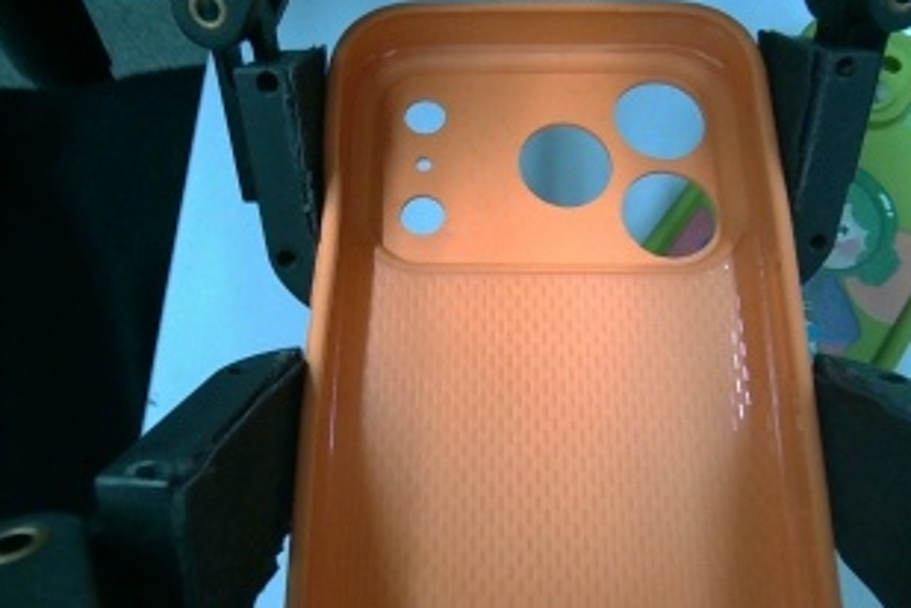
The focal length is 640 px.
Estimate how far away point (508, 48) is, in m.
0.103
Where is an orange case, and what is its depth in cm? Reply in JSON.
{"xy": [564, 535], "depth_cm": 8.4}
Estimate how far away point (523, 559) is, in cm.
8.3
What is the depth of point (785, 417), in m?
0.084
